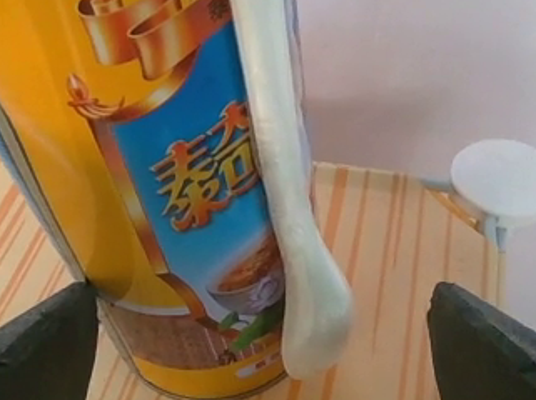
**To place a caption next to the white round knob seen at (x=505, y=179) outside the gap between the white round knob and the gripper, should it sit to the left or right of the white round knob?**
right

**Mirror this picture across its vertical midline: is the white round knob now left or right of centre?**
left

